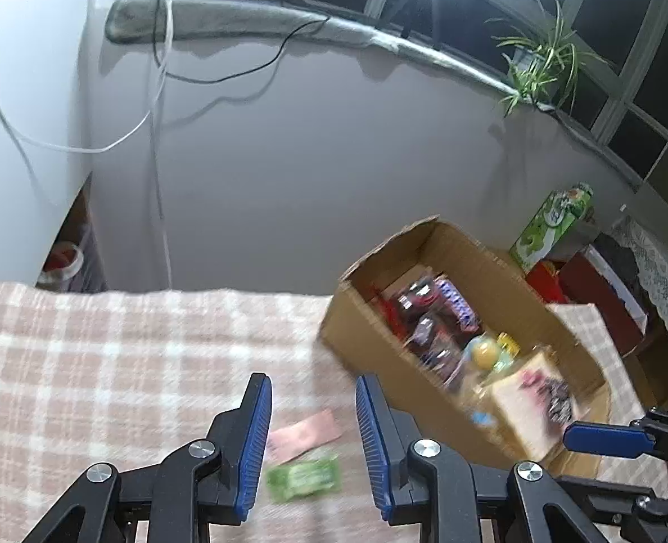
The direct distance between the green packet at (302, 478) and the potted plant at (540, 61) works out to 32in.
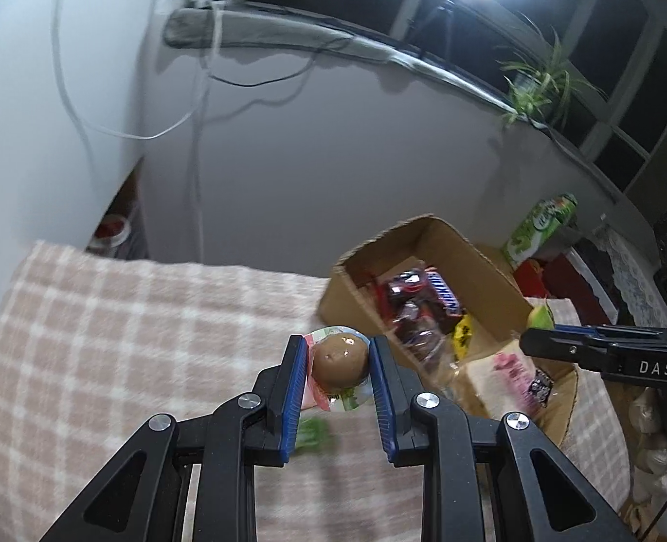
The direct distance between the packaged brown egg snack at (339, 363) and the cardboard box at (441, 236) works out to 10in.
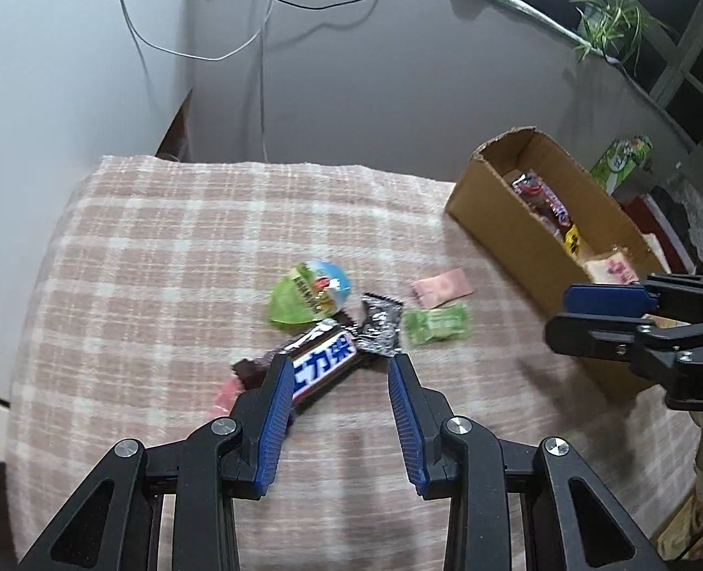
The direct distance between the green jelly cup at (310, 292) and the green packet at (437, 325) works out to 3in.
